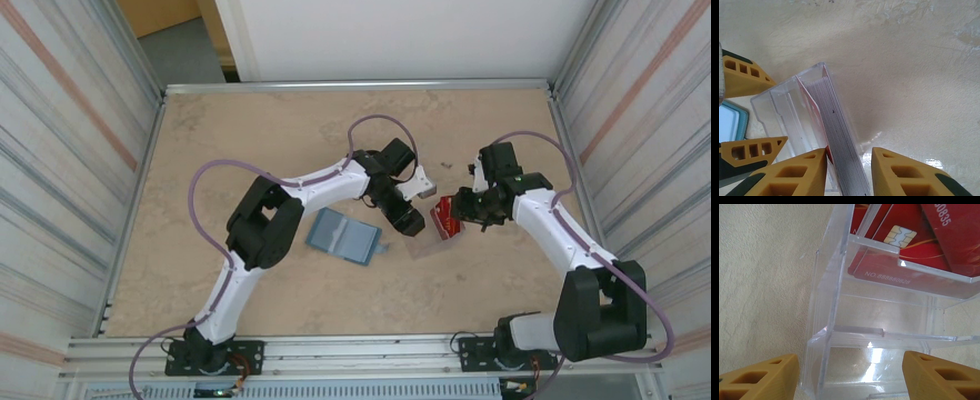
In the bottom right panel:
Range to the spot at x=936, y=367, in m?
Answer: 0.071
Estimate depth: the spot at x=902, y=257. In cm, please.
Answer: 7.2
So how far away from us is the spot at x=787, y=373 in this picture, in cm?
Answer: 8.0
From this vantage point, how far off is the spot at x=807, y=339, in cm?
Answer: 10.6
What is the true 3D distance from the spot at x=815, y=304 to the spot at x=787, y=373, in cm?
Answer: 4.5
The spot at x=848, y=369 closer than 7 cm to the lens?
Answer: no
